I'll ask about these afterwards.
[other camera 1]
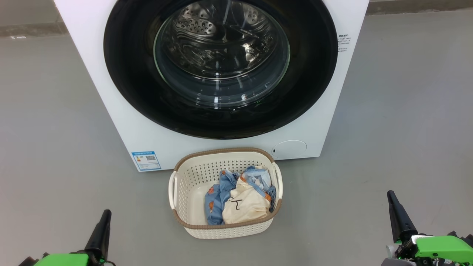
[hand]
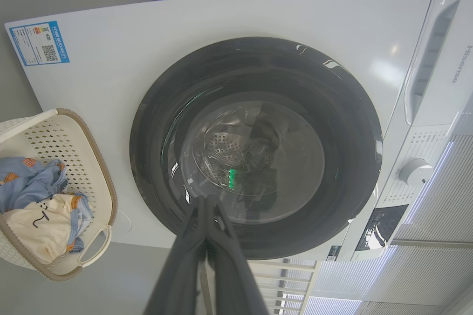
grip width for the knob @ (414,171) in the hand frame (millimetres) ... 51
